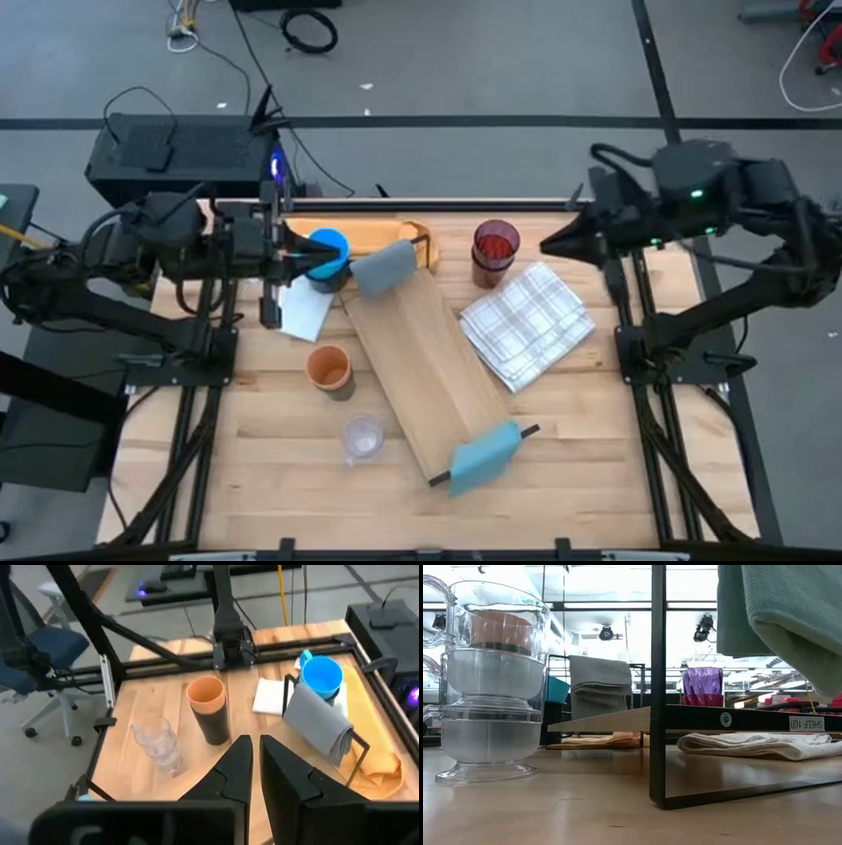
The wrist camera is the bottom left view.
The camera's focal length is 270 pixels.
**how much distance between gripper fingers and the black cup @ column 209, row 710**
43.2 centimeters

